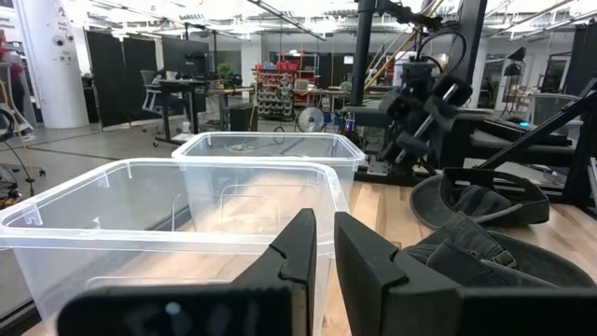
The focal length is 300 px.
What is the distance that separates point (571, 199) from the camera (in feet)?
2.142

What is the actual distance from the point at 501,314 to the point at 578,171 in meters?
0.824

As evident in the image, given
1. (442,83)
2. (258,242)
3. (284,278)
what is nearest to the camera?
(284,278)

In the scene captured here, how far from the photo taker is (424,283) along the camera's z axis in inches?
2.33

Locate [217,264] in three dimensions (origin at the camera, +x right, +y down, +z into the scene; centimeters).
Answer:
(-5.8, 6.5, 20.9)

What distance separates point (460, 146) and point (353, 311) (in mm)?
1081

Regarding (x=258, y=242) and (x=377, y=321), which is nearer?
(x=377, y=321)

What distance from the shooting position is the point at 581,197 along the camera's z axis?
64.2 centimetres

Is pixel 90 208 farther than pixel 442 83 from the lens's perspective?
No

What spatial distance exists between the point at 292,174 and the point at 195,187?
0.402ft

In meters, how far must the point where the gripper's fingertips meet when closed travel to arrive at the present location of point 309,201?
0.264

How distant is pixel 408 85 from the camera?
549mm

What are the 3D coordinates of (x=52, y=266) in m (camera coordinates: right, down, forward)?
(-0.178, 0.068, 0.214)

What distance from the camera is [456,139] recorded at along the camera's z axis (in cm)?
101.7

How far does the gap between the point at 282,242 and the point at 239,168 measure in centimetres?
29.9

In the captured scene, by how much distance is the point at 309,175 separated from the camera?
0.362 m

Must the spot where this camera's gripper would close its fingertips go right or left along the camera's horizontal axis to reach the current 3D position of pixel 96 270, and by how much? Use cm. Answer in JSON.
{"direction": "left", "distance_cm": 15.7}

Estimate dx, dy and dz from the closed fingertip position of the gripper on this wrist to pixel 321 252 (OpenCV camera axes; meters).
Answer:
(0.003, 0.033, 0.083)

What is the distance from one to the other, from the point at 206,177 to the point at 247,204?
61mm

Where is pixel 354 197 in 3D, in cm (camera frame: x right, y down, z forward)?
(11.2, 5.5, 63.1)

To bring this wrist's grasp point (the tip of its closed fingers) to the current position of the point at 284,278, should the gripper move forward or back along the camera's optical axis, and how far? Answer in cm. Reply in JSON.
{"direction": "back", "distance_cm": 4.9}

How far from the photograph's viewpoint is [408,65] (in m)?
0.551

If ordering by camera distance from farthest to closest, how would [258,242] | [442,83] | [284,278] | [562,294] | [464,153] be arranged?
[464,153] > [442,83] > [258,242] > [284,278] > [562,294]

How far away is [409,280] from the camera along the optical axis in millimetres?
60

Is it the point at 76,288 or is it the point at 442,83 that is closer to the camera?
the point at 76,288

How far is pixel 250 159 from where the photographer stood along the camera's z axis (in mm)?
366

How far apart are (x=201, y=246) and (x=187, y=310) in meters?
0.163
